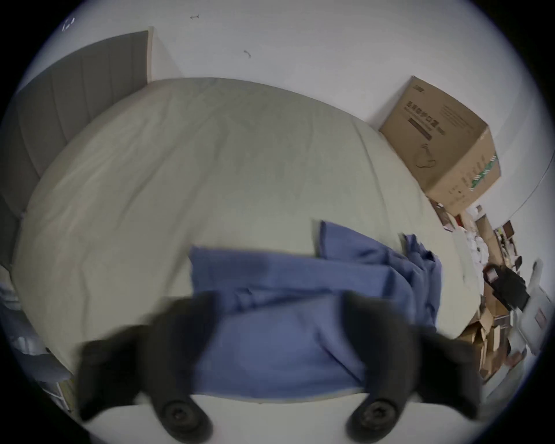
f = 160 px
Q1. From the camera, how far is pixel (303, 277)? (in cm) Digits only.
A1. 17.8

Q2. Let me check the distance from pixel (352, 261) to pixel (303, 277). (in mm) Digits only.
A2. 107

